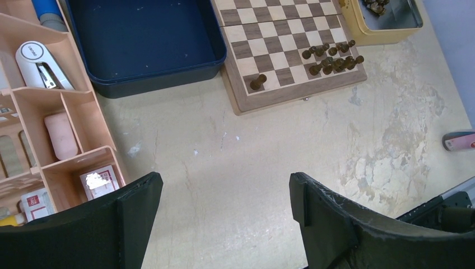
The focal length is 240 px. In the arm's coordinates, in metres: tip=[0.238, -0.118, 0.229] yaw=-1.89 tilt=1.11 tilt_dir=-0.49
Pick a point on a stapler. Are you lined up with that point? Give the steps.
Stapler: pixel (38, 64)
Where the gripper would land if lowered straight down: (186, 188)
Offset right in the image: about -0.179 m
Offset up in the image: about 0.133 m
Image right, in the arm's axes = (cos(yaw), sin(yaw)) = (cos(-1.89), sin(-1.89)) = (-0.314, -0.949)
Image up, in the arm's axes = (-sin(yaw), cos(yaw)) = (0.949, -0.314)
Move = offset right * image right + offset up * image up = -0.179 * (-0.314, -0.949) + 0.133 * (0.949, -0.314) = (0.182, 0.128) m
Goal = tip + move = (0.238, -0.118) + (0.182, 0.128) = (0.420, 0.010) m
Length of the move = sqrt(0.182^2 + 0.128^2) = 0.223 m
Lined up (within 0.02 m)? 0.223 >= 0.02, so no
